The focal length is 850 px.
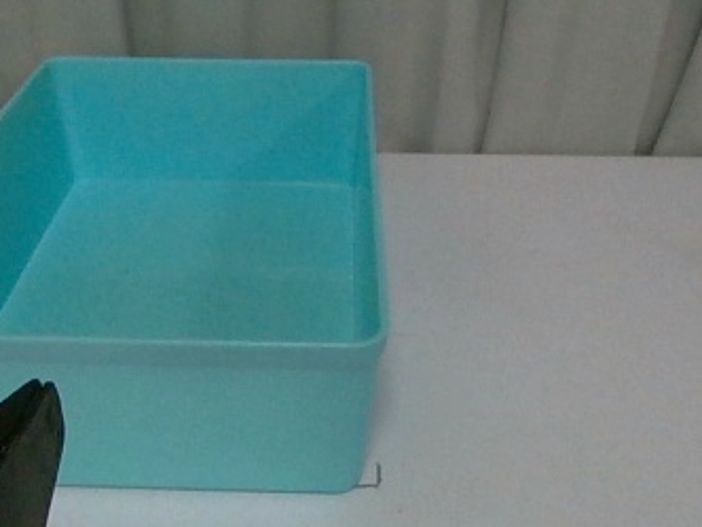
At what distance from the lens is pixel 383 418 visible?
1.506ft

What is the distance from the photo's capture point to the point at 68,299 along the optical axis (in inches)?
20.73

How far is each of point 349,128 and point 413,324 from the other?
0.537 ft

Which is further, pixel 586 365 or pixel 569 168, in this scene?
pixel 569 168

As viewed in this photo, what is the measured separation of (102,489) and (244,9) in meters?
0.358

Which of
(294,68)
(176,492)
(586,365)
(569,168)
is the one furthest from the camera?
(569,168)

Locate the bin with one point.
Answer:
(113,398)

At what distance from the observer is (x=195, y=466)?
0.399 meters

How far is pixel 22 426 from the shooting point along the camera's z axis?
0.089 meters

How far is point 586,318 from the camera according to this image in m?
0.541

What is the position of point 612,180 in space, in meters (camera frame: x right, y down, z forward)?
(0.213, -0.068, 0.696)

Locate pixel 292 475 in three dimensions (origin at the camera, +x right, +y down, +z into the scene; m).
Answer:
(-0.028, 0.099, 0.403)

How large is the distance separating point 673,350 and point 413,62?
27.4cm

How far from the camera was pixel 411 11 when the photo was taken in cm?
60.8

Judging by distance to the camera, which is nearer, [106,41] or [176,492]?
[176,492]

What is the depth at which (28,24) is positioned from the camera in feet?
1.990

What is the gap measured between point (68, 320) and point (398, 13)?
1.036 ft

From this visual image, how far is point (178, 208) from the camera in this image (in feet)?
2.041
